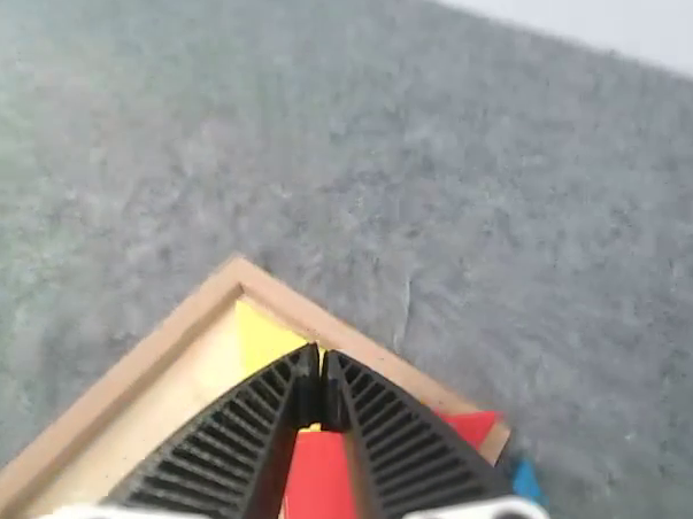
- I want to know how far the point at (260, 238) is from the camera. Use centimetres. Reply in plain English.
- 21.6 cm from the camera.
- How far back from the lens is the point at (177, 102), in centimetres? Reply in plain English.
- The point at (177, 102) sits about 25.5 cm away.
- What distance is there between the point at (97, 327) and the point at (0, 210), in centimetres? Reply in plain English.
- The distance is about 7.4 cm.
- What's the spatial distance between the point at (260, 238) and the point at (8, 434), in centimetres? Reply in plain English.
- Roughly 11.0 cm.
